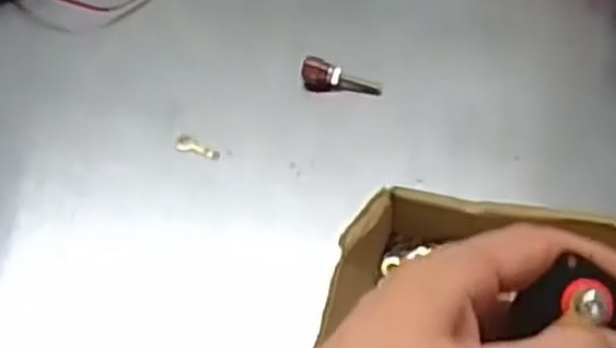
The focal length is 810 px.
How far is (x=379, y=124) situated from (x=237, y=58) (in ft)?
0.293

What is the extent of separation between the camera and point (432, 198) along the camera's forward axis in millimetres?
338

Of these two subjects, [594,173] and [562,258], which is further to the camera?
[594,173]

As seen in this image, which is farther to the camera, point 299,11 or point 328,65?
point 299,11

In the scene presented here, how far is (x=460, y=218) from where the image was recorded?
33.7 cm

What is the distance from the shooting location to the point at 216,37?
458mm

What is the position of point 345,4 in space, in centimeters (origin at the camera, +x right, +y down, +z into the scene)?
(2.2, -10.0, 47.7)

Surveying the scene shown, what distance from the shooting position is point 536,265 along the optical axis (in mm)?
251

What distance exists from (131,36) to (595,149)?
26.3 cm

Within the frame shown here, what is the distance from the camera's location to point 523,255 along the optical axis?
0.247m

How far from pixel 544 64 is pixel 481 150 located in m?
0.075

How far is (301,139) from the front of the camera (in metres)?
0.409

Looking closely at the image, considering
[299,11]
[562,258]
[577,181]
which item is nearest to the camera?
[562,258]

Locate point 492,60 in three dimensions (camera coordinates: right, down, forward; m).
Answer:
(0.100, -0.061, 0.431)

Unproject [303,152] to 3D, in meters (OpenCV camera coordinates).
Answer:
(-0.002, -0.011, 0.405)

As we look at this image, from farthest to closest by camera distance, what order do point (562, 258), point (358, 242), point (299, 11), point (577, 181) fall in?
point (299, 11)
point (577, 181)
point (358, 242)
point (562, 258)

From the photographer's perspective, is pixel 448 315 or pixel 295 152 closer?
pixel 448 315

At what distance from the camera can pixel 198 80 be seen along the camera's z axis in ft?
1.440

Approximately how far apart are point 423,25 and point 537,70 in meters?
0.071

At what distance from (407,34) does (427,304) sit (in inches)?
10.27

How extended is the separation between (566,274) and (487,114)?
0.543 ft

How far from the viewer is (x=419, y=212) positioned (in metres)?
0.339

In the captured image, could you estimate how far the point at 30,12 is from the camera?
0.489 meters
